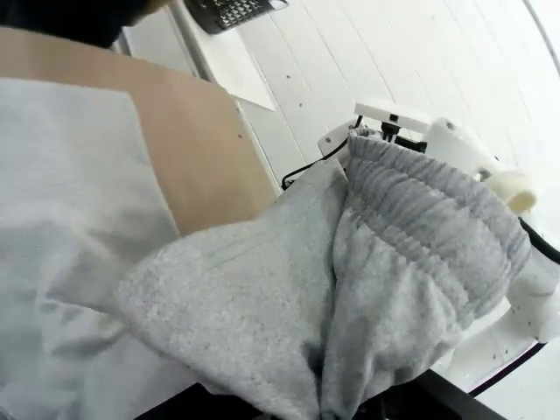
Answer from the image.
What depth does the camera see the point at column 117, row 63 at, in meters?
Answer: 0.35 meters, roughly.
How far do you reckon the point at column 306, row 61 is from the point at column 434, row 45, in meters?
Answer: I get 0.74 meters.
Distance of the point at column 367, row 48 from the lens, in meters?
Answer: Its depth is about 1.52 meters.
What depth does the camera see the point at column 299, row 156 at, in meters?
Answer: It's about 1.72 meters away.
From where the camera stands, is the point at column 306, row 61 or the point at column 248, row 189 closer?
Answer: The closer one is the point at column 248, row 189.
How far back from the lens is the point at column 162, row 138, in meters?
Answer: Depth: 0.39 meters.
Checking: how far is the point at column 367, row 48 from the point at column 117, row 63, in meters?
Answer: Around 1.53 meters, point to point.
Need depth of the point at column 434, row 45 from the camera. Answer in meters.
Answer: It's about 1.44 meters away.
